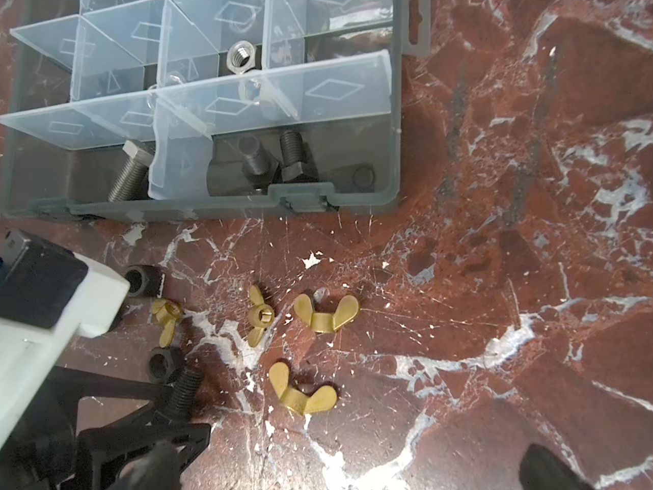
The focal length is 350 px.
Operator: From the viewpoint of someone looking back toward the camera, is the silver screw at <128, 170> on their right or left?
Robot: Right.
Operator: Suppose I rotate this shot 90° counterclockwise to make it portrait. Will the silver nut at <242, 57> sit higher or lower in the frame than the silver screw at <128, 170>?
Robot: Higher.
